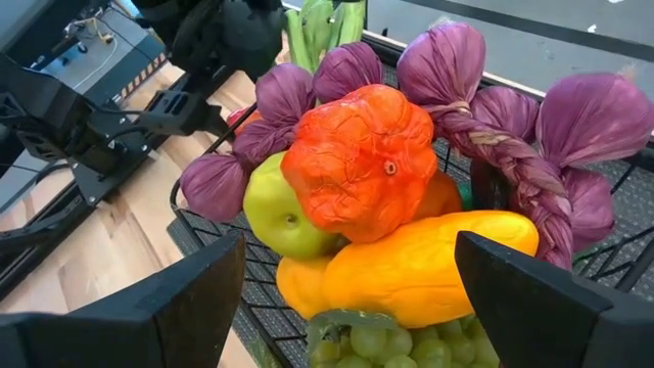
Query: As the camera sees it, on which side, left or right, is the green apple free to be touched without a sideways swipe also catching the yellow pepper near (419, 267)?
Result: Left.
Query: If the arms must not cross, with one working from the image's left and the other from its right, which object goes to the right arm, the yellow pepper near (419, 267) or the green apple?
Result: The yellow pepper.
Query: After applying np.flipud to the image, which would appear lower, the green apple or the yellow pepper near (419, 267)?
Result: The green apple.
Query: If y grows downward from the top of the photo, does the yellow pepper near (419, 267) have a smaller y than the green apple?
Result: No.
